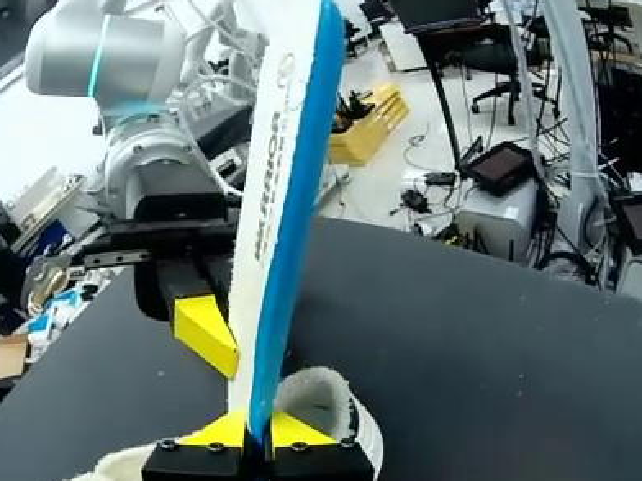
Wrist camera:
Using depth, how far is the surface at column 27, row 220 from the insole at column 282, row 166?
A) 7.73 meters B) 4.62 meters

B) 4.62 meters

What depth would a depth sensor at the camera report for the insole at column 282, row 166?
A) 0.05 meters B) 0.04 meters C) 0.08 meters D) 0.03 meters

C) 0.08 meters

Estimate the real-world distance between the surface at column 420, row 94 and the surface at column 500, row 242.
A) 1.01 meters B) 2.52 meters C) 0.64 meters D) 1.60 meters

B) 2.52 meters

